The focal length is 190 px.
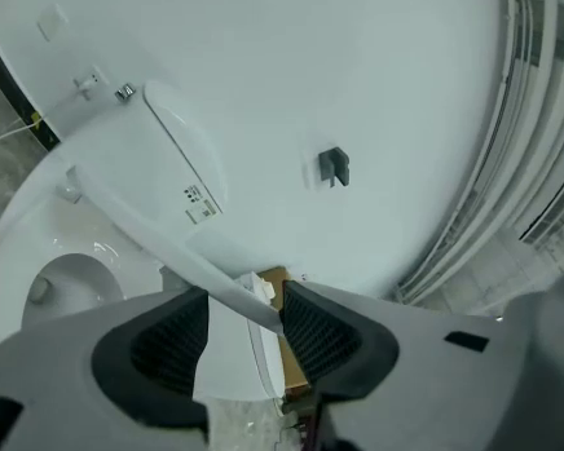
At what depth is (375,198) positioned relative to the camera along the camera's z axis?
120.2 cm

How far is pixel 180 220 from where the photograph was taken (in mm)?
470

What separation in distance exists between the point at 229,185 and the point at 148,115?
0.539 meters

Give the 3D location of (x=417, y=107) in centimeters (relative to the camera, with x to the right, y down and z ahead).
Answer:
(69.2, -53.8, 78.5)

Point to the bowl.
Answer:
(52, 288)

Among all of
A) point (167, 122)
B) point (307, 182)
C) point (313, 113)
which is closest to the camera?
point (167, 122)

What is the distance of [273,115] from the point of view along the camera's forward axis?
0.629m

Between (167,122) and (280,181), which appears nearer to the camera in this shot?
(167,122)

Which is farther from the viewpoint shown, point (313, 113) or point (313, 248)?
point (313, 248)

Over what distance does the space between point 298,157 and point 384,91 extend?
47.4 cm

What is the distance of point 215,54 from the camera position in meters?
0.416

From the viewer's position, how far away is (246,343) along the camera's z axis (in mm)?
880

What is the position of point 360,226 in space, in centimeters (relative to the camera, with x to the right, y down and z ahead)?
(55.9, 1.8, 140.3)

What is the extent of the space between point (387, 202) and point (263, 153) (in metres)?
0.971

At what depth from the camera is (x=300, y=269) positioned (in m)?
1.628

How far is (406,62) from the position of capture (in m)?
0.598

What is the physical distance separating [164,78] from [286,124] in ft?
1.488

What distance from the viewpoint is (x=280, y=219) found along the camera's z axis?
1070 millimetres
